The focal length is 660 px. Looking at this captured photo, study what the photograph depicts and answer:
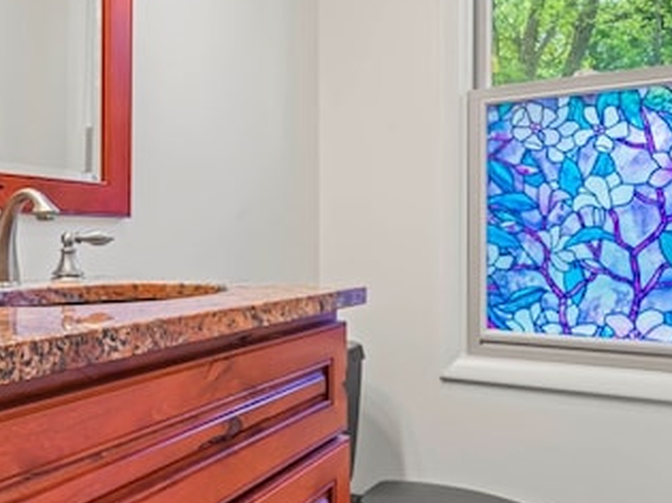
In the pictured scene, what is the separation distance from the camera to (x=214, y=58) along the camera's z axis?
4.79 ft

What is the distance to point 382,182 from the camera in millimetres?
1794

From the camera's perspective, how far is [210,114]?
1.45 meters

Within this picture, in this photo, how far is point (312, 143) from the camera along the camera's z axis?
1.85 meters

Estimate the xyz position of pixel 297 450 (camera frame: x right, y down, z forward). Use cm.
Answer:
(-5, 23, 79)

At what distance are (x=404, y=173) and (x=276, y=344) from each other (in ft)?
3.58

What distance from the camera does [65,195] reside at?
3.60 feet

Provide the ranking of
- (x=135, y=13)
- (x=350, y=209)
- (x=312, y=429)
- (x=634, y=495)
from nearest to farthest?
(x=312, y=429)
(x=135, y=13)
(x=634, y=495)
(x=350, y=209)

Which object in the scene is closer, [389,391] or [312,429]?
[312,429]

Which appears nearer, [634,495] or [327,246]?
[634,495]

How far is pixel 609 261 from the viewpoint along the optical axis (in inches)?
63.4

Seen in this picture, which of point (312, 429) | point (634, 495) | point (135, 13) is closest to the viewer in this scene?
point (312, 429)

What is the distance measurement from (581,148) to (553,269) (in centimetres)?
30

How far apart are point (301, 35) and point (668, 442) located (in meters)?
1.33

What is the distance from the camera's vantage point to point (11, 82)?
1.02 metres

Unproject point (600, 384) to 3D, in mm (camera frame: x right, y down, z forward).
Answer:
(596, 299, 1552)

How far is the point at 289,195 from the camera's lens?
5.74ft

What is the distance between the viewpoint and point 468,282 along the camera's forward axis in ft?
5.65

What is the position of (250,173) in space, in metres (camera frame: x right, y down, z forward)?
(-0.21, -0.19, 1.60)

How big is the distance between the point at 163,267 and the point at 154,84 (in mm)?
369

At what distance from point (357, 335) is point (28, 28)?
1.14 m

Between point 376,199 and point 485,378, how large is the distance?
1.77 feet

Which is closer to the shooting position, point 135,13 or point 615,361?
point 135,13
